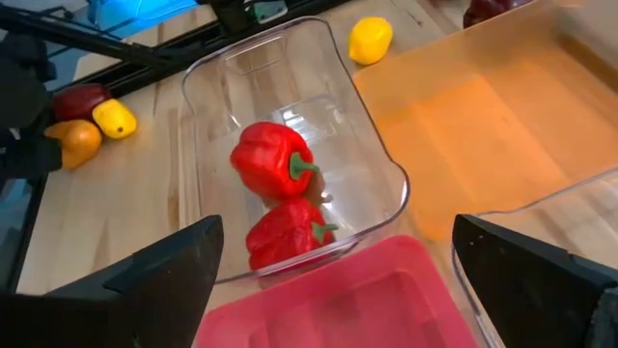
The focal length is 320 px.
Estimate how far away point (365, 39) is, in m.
0.396
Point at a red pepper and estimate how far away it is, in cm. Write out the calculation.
Position in the image: (271, 158)
Endpoints: (239, 140), (308, 181)
Size in the image = sqrt((308 - 239)^2 + (181 - 140)^2) = 80 px
Actual size: about 8.1 cm
Distance from the camera = focal length * actual size / size in the image = 320 * 8.1 / 80 = 32.4 cm
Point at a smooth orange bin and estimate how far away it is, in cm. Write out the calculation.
Position in the image: (492, 104)
Endpoints: (463, 31), (534, 199)
Size in the image = sqrt((534 - 463)^2 + (199 - 31)^2) = 182 px
Actual size: about 18.3 cm
Distance from the camera = focal length * actual size / size in the image = 320 * 18.3 / 182 = 32.2 cm
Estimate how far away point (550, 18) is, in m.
0.334
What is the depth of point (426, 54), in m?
0.334
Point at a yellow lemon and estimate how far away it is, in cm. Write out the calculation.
Position in the image: (372, 30)
Endpoints: (350, 34), (388, 46)
Size in the image = sqrt((388 - 350)^2 + (46 - 34)^2) = 40 px
Actual size: about 5.2 cm
Distance from the camera = focal length * actual size / size in the image = 320 * 5.2 / 40 = 41.6 cm
